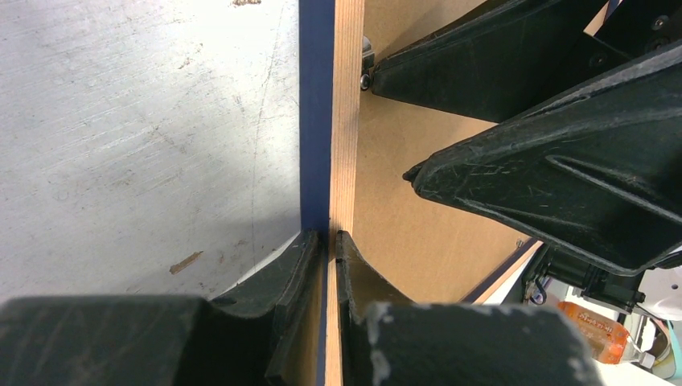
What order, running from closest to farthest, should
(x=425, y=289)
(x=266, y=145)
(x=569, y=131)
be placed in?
(x=569, y=131), (x=266, y=145), (x=425, y=289)

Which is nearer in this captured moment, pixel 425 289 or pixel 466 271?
pixel 425 289

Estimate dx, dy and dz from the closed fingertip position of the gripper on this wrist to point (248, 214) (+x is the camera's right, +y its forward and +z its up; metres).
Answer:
(-0.030, -0.013, 0.010)

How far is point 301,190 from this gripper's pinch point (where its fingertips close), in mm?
23

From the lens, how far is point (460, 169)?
0.307ft

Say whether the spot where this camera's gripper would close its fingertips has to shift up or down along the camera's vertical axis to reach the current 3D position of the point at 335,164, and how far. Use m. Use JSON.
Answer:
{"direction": "up", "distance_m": 0.030}

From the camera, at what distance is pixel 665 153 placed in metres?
0.094

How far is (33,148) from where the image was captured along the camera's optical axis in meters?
0.085

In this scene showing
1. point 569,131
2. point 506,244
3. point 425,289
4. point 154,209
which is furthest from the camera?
point 506,244

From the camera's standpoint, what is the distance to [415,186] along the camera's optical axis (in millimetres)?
99

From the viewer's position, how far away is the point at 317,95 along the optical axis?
0.429 ft

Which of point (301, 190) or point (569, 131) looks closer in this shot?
point (569, 131)

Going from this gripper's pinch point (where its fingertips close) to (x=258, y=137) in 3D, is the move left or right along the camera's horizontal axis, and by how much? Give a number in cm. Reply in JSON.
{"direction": "left", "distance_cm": 2.5}

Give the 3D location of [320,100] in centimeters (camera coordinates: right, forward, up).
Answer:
(-0.7, 13.1, 3.6)

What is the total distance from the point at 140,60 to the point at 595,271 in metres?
0.620

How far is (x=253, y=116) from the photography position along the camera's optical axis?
0.125 metres

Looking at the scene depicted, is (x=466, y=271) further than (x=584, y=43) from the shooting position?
Yes

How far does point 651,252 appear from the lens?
0.104 metres

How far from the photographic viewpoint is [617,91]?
0.082m

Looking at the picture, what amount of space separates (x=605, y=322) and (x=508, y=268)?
0.656m

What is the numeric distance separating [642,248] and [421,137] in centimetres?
10.6

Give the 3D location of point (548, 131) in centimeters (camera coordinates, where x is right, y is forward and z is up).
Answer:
(5.2, 8.6, 1.6)

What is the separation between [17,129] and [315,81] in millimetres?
87

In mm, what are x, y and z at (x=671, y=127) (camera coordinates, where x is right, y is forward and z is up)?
(84, 87, 18)

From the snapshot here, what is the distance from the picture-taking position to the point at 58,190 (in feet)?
0.298

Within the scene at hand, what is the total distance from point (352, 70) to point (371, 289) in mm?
82
